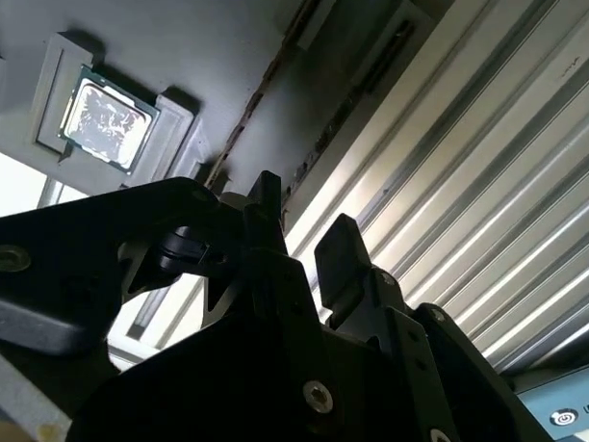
Let me know the depth of the processor chip seen at [105, 118]. Measure in metres. Leave out the unit.
=> 0.172
How far away does the ram seen at [263, 89] sit from the point where this was shot? Measure in metres. Leave out the unit.
=> 0.178
What's the camera's distance to pixel [576, 136]? Measure in metres. Leave out the unit.
=> 0.199
